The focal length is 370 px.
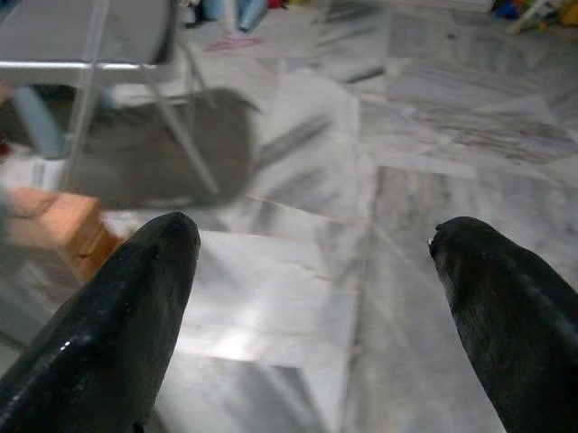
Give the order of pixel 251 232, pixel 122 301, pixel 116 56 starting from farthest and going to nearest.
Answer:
pixel 251 232 > pixel 116 56 > pixel 122 301

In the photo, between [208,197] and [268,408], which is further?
[208,197]

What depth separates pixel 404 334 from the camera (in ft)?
2.665

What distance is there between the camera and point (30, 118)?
38.99 inches

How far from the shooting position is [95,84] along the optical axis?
71.0 cm

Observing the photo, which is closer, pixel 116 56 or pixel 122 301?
pixel 122 301

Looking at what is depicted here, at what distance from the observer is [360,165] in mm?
1111

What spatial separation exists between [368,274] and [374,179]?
12.36 inches

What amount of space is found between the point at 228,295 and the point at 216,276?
57 mm

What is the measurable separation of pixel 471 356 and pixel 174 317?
0.069 meters

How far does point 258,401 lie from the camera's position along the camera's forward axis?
71.9cm

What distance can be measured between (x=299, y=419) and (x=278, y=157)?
0.708 meters

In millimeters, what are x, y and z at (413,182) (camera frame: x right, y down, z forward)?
(363, -88, 1073)

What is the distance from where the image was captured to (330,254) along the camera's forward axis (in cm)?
91.7

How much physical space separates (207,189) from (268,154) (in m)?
0.225

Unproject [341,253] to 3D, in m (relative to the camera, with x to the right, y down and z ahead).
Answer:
(0.132, 0.104, 0.920)

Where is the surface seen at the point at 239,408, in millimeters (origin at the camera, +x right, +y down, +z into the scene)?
(-96, 381, 711)

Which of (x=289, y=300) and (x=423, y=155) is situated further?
(x=423, y=155)

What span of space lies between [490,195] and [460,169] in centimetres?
12.1

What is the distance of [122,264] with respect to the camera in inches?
2.66

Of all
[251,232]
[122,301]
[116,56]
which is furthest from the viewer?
[251,232]

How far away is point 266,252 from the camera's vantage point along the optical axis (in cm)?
91.4

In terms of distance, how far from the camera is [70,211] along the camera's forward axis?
2.405ft
